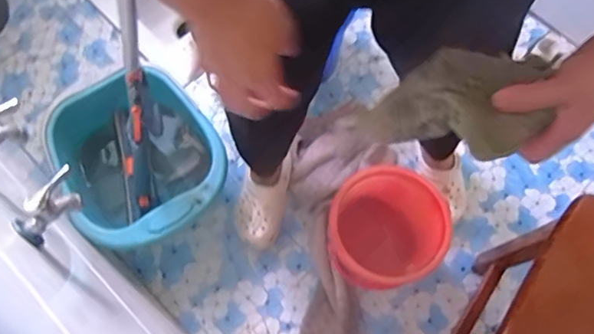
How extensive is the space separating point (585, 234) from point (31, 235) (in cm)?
71.6

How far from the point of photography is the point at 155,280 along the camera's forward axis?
1.07 metres

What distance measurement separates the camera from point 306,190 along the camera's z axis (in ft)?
3.63

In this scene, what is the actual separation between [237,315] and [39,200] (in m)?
0.57

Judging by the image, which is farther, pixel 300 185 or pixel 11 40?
pixel 11 40

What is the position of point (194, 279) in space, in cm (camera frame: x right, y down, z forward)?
(-22.5, 24.6, 108.5)

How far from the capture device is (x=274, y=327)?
41.30 inches

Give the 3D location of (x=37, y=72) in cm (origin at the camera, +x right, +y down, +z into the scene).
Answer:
(-64.5, -23.5, 123.8)

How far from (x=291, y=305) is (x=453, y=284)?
355 millimetres

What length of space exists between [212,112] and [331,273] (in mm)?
483

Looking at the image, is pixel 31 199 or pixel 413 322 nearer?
pixel 31 199

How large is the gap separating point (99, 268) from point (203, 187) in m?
0.26

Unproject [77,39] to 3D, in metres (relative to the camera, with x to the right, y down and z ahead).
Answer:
(-0.561, -0.324, 1.273)

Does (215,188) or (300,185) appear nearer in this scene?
(215,188)

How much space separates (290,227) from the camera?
114.2 cm

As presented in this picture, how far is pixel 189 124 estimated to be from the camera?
1.21m

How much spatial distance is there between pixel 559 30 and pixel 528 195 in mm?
418

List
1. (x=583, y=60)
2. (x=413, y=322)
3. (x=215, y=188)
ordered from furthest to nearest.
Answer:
(x=413, y=322) → (x=215, y=188) → (x=583, y=60)

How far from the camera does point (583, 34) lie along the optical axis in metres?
1.23

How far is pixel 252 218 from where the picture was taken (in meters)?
1.07

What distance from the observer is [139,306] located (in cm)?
101.4

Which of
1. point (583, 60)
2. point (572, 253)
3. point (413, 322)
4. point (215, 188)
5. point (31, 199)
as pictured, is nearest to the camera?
point (583, 60)

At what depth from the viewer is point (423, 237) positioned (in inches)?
40.02
